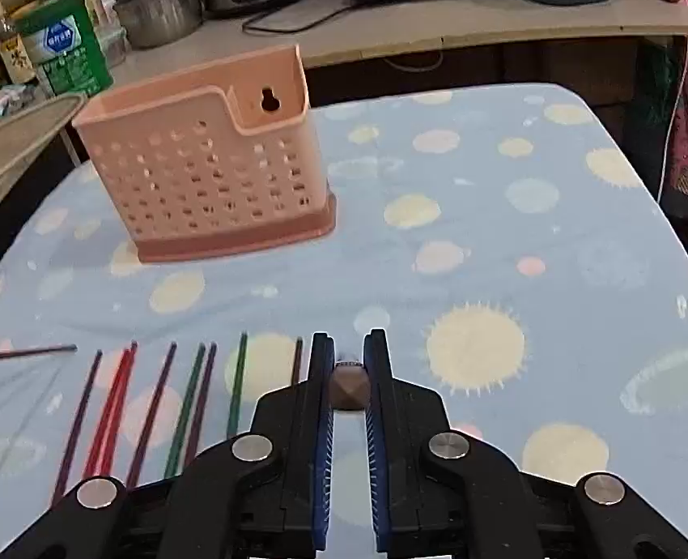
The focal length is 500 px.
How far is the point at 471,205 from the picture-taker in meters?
0.401

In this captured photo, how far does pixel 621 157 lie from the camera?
411 millimetres

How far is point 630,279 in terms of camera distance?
0.309 m

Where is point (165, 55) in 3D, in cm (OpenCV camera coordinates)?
(-33.2, -40.5, 81.6)

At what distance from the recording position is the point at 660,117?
0.784m

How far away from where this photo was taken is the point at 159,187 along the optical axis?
0.376m

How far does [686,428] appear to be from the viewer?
0.743 feet

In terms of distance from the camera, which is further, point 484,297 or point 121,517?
point 484,297

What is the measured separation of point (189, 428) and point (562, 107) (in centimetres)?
48.0

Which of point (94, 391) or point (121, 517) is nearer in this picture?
point (121, 517)

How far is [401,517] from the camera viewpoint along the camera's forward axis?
0.067 meters

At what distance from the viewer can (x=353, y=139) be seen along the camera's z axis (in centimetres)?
51.5

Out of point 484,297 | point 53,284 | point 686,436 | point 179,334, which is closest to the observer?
point 686,436

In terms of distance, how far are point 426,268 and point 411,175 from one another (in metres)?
0.124

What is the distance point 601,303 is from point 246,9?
0.874m

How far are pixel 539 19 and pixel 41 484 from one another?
81.3 cm

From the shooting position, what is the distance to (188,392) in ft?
1.052

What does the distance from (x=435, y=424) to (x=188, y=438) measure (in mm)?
246

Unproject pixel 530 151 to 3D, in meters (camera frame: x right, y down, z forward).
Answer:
(0.176, -0.117, 0.439)

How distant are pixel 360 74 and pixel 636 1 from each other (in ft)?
1.727

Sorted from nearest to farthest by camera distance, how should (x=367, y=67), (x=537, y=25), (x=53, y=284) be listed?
(x=53, y=284) < (x=537, y=25) < (x=367, y=67)

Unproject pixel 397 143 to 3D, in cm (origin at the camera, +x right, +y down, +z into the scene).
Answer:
(5.4, -13.7, 49.5)

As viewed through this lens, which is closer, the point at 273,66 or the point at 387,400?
the point at 387,400
